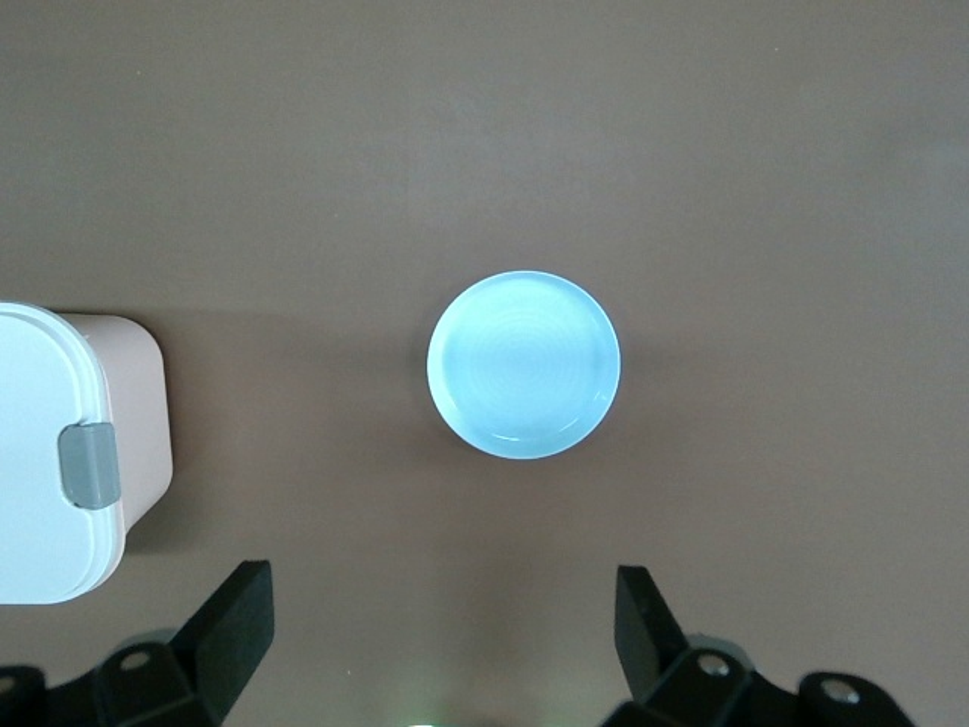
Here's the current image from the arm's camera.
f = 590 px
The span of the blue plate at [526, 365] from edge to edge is 18.6 centimeters.
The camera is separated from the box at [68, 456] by 42.7 centimeters.
